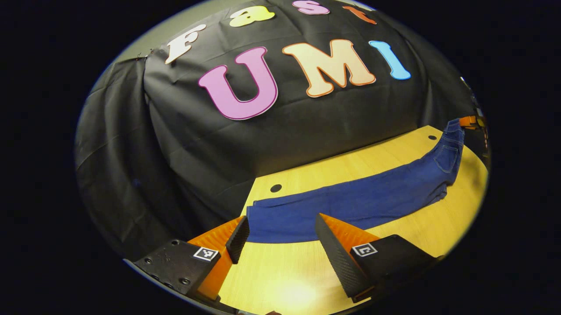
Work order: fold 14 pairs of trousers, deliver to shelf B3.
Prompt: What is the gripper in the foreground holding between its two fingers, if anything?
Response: Nothing between its fingers

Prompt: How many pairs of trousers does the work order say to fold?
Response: The work order says to fold 14 pairs of trousers.

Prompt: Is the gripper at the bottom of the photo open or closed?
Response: The gripper is open.

Prompt: Tell me the distance from the camera to point (222, 213). (in inches) Return JSON.
Response: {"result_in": 30.9}

Prompt: Estimate depth: the spot @ (258, 218). (in inches) Return JSON.
Response: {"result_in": 17.6}

Prompt: How far from the camera would you say the jeans @ (350, 203) is? (in inches) Return JSON.
Response: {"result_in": 13.9}

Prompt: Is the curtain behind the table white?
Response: No, it is black

